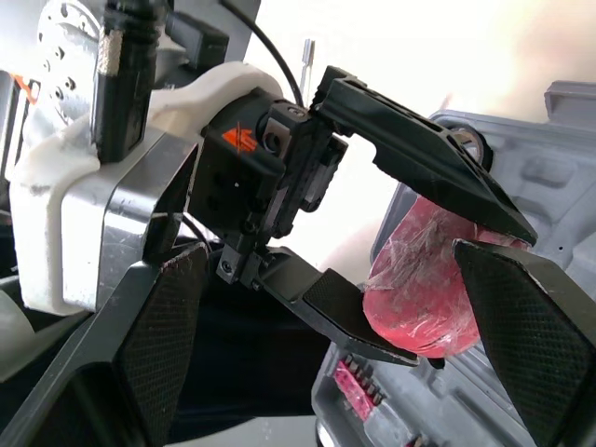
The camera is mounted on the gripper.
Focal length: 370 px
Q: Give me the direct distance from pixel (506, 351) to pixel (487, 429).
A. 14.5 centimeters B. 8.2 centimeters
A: A.
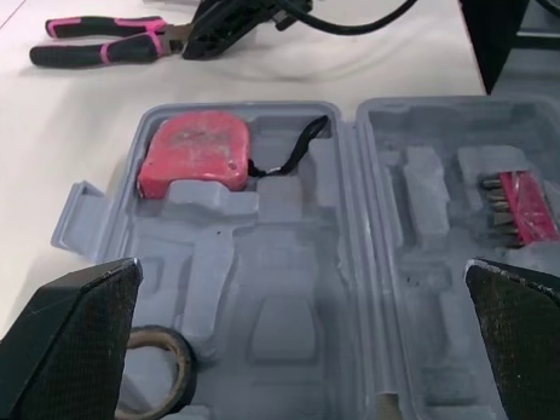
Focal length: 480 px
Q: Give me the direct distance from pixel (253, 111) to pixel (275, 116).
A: 1.4 centimeters
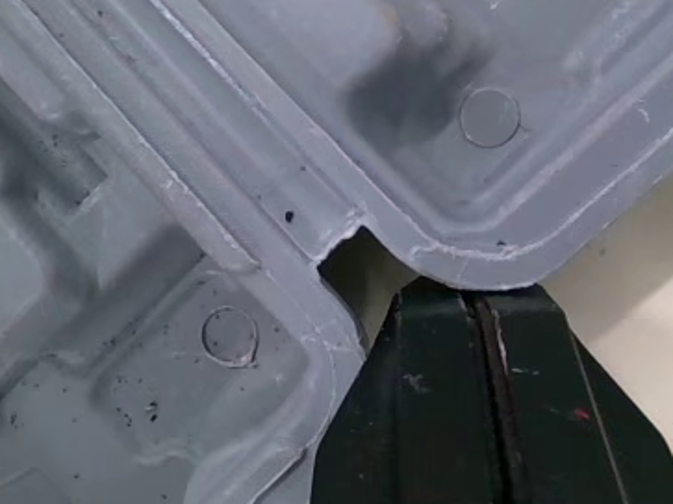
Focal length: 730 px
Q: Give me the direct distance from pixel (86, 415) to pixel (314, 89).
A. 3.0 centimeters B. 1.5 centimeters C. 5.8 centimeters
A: C.
